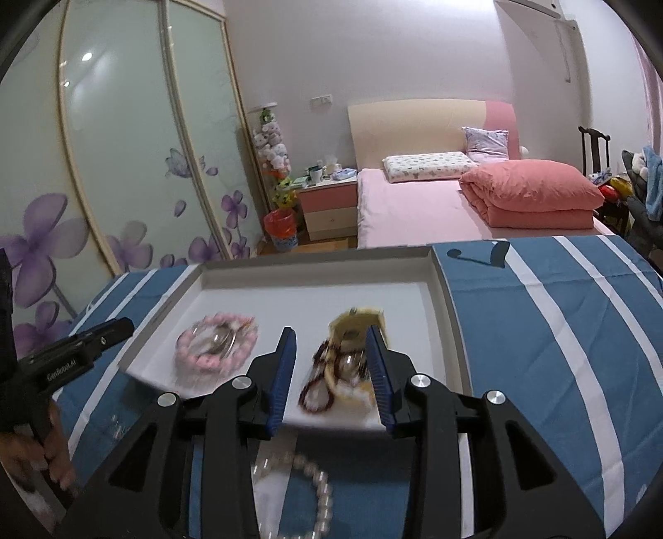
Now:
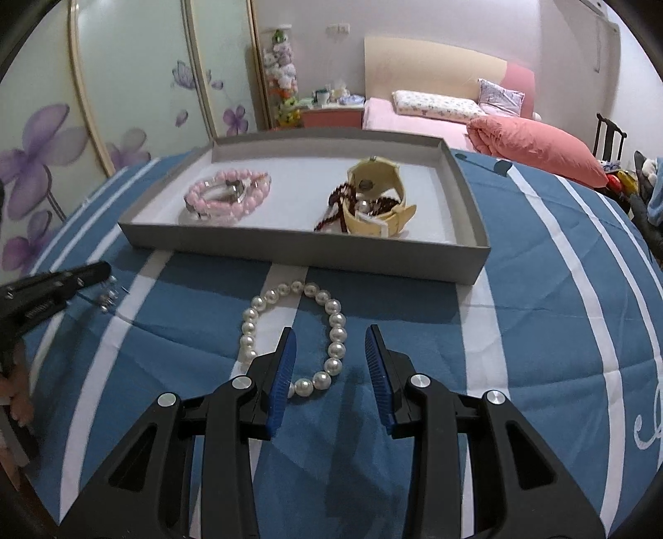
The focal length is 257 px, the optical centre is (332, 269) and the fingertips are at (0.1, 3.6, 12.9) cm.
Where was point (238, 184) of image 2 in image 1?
[227, 328]
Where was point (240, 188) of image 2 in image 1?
[228, 334]
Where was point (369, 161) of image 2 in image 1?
[349, 314]
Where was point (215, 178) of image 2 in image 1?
[202, 323]
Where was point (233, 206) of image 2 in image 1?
[222, 362]
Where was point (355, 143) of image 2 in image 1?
[342, 265]
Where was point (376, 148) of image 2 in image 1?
[362, 268]
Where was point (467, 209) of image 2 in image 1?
[456, 347]
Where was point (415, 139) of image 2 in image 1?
[403, 252]
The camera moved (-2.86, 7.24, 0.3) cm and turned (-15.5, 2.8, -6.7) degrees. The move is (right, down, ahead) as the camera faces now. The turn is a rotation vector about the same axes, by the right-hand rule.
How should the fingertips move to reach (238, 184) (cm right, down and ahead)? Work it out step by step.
In image 1: (227, 328)
Lens distortion: too large to triangulate
Estimated depth ≈ 24.7 cm
Right of the camera ≈ -9.8 cm
Down from the camera ≈ -8.9 cm
Offset = (right, down, depth) - fingertips = (-9.8, -8.9, 24.7) - (0.1, 3.6, 12.9) = (-9.9, -12.5, 11.8) cm
Between the fingers? no
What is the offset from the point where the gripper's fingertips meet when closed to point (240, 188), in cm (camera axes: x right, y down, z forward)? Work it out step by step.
In image 1: (228, 334)
Lens distortion: too large to triangulate
Estimated depth ≈ 24.4 cm
Right of the camera ≈ -9.5 cm
Down from the camera ≈ -8.4 cm
Offset = (right, down, depth) - fingertips = (-9.5, -8.4, 24.4) - (0.1, 3.6, 12.9) = (-9.6, -12.0, 11.5) cm
Between the fingers? no
